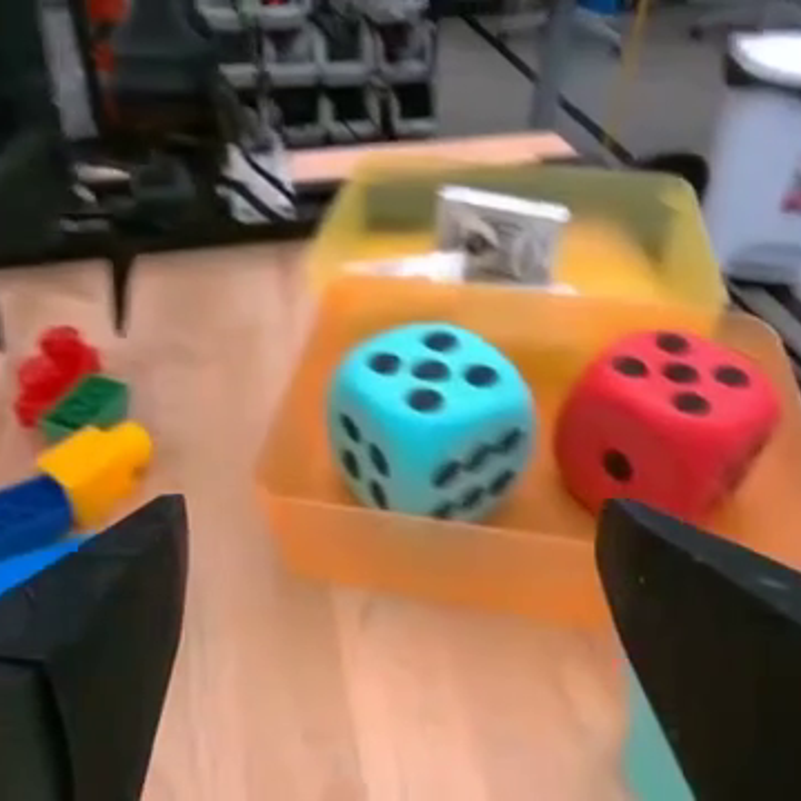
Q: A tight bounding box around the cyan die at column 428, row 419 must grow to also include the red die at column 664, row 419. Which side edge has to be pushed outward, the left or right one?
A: Right
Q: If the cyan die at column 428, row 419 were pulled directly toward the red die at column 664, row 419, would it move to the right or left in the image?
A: Right
